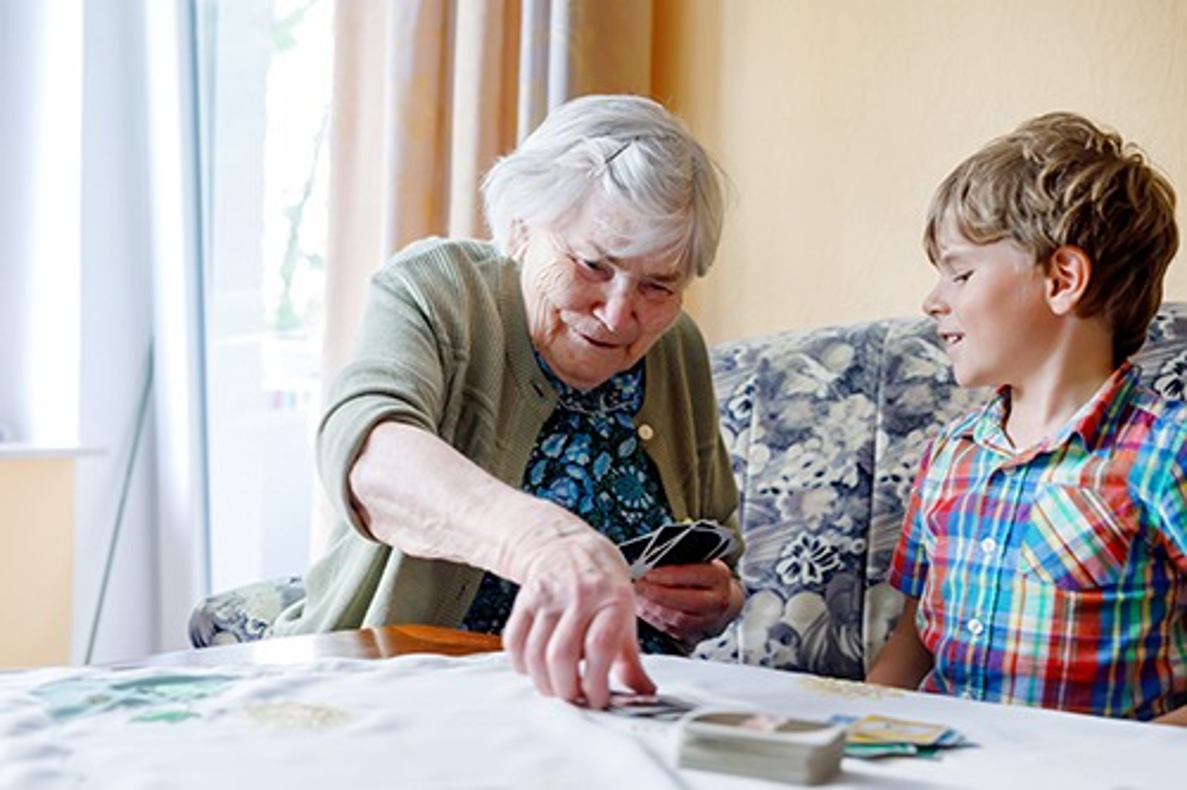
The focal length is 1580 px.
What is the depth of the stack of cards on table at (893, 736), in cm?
100.3
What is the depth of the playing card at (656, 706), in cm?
108.7
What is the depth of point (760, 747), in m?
0.919
